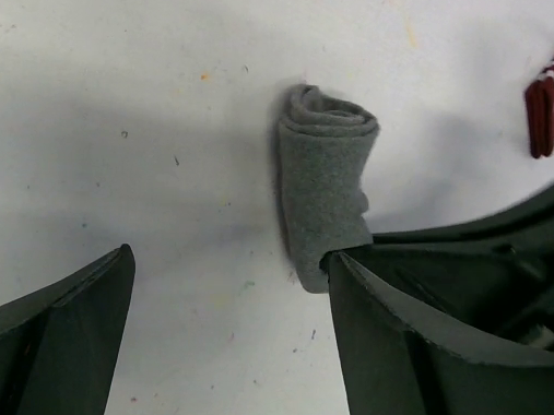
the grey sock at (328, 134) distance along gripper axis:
6.8cm
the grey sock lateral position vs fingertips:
Right by 4.1cm
